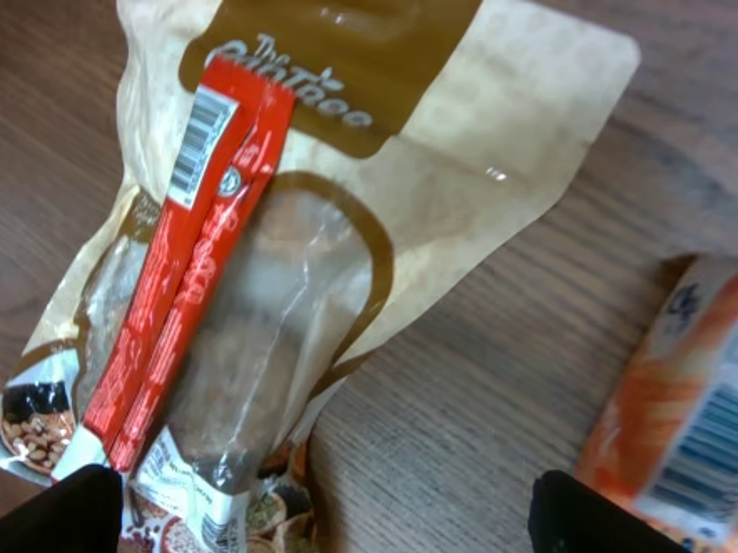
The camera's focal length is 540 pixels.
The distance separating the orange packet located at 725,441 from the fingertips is 70 millimetres.
